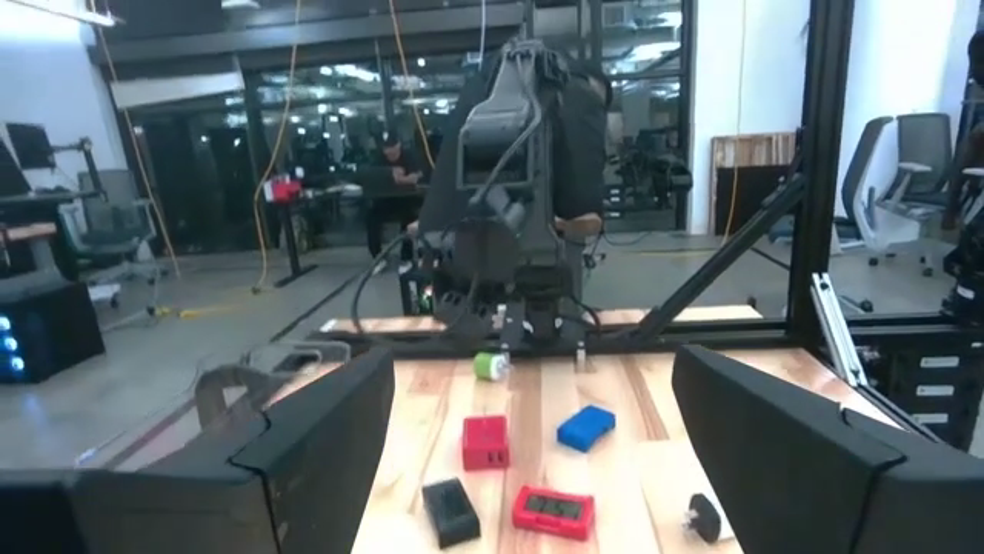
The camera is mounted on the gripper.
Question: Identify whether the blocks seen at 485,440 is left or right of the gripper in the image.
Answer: left

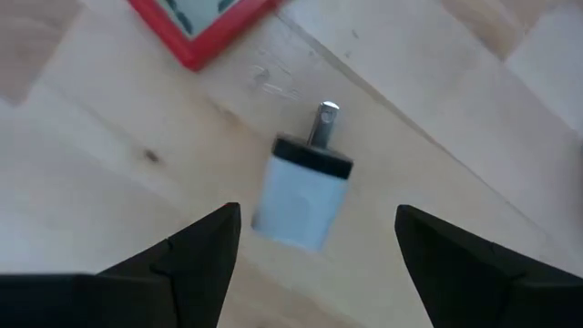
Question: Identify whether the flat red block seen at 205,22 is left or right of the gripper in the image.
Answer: left

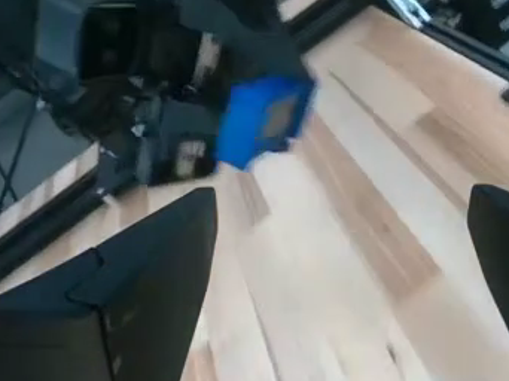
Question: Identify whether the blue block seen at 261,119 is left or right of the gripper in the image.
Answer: left

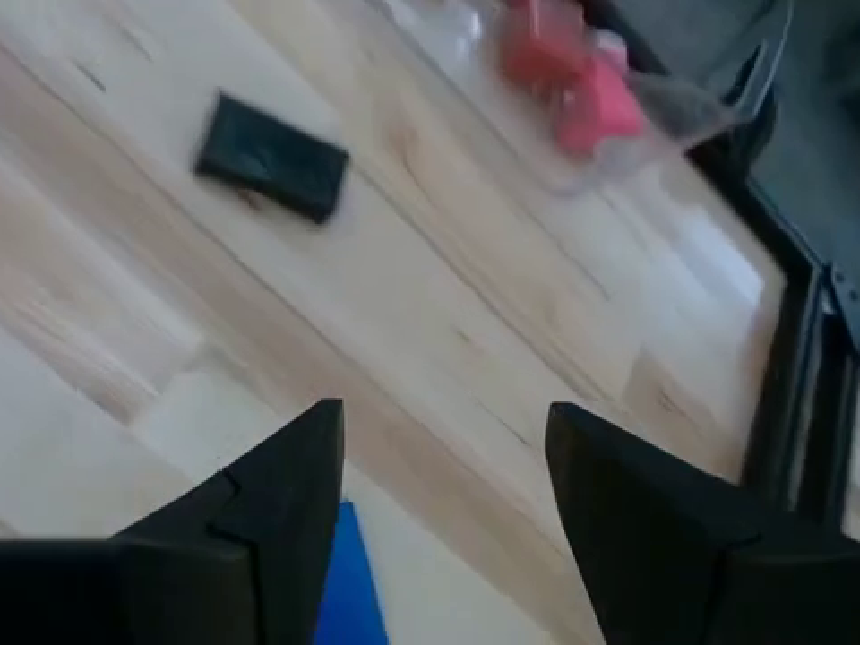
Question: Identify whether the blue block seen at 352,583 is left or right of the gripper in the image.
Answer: left

